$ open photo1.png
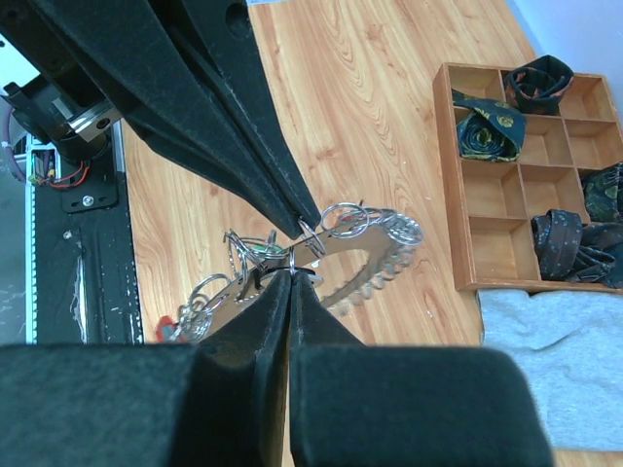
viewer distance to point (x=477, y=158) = 0.514 meters
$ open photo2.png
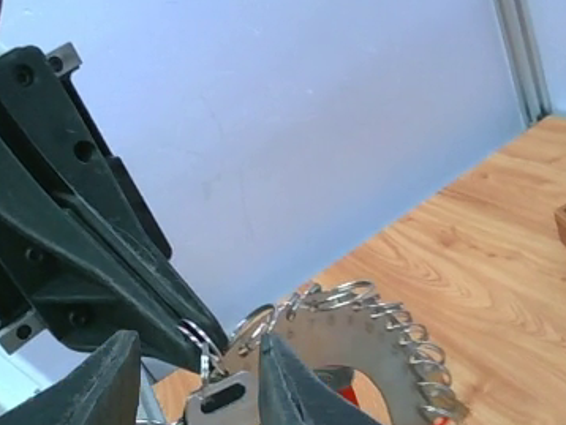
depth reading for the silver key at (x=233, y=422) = 0.176 meters
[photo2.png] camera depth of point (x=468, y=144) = 1.000 meters
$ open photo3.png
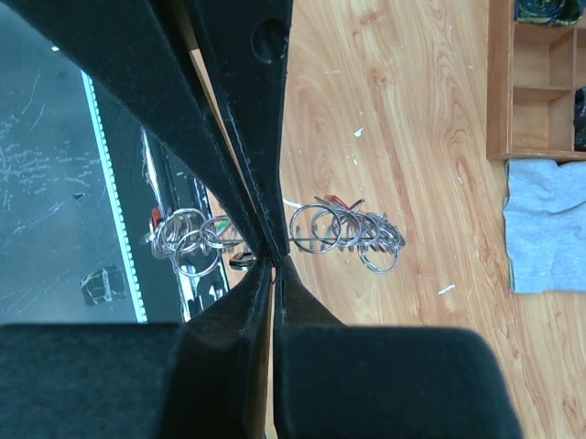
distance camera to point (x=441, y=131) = 0.507 meters
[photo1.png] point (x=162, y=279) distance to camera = 0.479 meters
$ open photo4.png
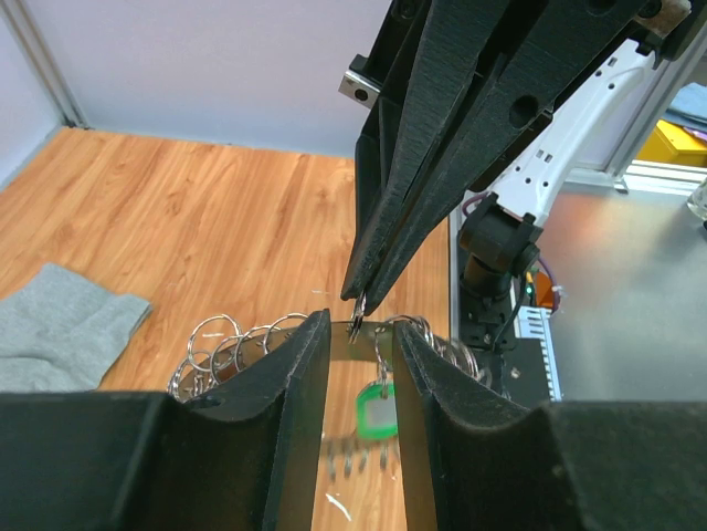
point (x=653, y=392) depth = 0.514 meters
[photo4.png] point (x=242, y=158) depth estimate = 0.753 meters
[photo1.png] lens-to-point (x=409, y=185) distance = 0.552 meters
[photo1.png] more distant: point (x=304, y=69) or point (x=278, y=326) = point (x=304, y=69)
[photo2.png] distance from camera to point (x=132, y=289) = 0.184 meters
